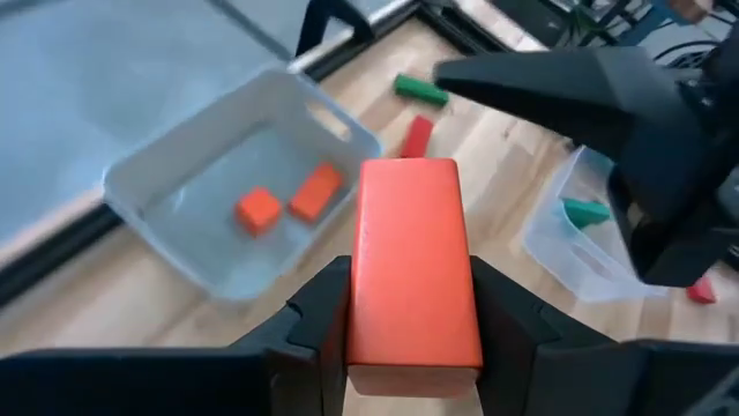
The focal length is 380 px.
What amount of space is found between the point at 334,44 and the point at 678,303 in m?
0.58

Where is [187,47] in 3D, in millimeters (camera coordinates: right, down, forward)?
(-757, -671, 1522)

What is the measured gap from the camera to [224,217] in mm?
344

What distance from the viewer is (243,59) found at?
159.1cm

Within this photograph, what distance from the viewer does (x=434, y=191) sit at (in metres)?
0.11

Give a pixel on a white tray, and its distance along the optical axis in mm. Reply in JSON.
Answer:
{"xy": [172, 184], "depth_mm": 333}

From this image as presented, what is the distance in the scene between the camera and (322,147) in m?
0.39

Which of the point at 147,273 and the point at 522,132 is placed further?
the point at 522,132

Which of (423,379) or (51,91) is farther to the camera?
(51,91)

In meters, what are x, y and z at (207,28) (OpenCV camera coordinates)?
(-0.714, -0.793, 1.606)

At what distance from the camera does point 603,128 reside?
0.12m

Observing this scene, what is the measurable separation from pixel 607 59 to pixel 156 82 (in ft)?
5.32

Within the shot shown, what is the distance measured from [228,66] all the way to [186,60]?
15.7cm

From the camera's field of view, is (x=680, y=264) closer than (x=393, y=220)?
No

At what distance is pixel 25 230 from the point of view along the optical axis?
0.29 meters

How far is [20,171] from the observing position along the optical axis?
111.2 cm

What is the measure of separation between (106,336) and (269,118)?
23.9cm

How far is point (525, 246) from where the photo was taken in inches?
17.87

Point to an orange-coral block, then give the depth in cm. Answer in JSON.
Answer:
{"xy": [410, 260], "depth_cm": 9.5}
